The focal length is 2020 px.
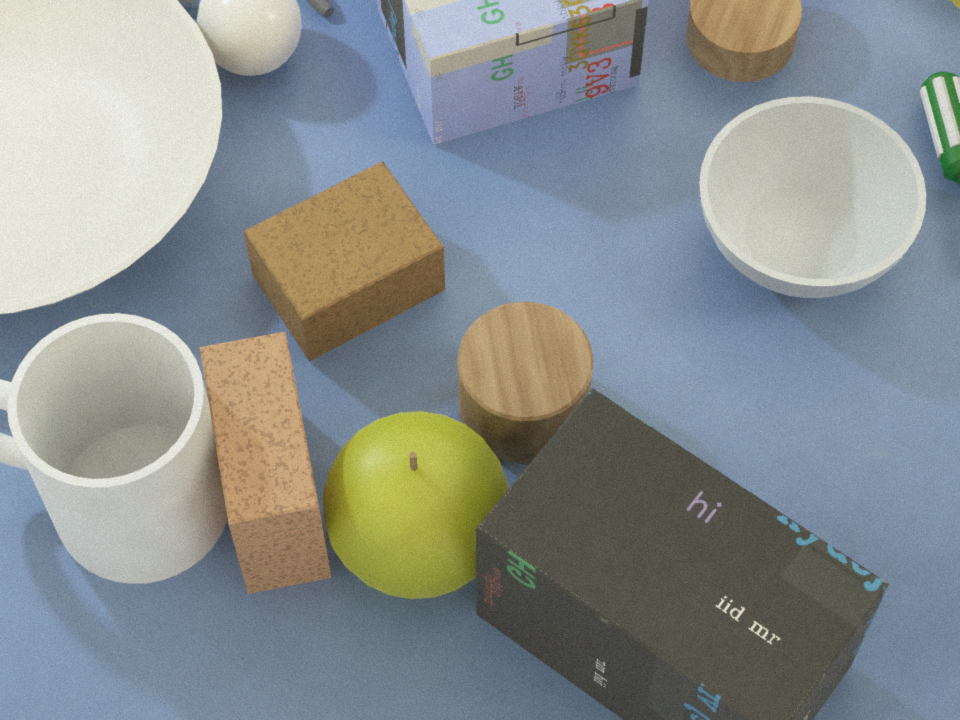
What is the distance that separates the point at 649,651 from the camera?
0.644 m

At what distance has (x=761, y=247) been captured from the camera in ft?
2.629

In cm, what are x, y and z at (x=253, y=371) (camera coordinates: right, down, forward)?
(-7.9, 0.4, 70.7)

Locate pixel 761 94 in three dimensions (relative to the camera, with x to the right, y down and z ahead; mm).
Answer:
(117, -110, 841)

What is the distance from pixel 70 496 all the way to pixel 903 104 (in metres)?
0.384

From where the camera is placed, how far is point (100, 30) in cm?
84.0

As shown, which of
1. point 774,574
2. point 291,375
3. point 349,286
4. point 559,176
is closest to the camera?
point 774,574

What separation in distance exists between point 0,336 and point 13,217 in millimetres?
52

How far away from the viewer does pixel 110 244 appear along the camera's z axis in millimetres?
795

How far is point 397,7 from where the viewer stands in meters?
0.814

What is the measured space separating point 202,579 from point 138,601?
0.080ft

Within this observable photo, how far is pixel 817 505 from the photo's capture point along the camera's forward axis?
75.3 cm

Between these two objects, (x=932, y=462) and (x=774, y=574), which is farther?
(x=932, y=462)

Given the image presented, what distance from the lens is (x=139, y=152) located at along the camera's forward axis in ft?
2.695

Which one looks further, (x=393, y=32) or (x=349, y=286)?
(x=393, y=32)

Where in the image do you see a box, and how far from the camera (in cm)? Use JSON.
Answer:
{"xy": [666, 580], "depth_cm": 65.4}

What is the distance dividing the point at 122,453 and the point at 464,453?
0.142 meters

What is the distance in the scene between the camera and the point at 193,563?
0.741 metres
